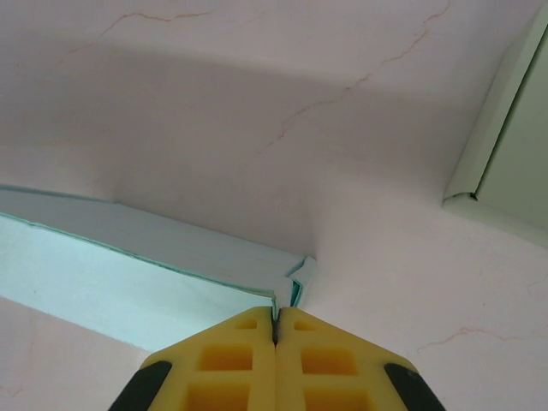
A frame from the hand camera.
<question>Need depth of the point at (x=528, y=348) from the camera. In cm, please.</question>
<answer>18.9 cm</answer>
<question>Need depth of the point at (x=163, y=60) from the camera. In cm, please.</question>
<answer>24.7 cm</answer>
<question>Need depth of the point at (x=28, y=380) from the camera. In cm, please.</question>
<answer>25.4 cm</answer>
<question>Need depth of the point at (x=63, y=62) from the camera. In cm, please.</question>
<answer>26.5 cm</answer>
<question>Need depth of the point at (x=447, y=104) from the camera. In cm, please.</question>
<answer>20.6 cm</answer>
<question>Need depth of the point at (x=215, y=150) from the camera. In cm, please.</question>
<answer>23.5 cm</answer>
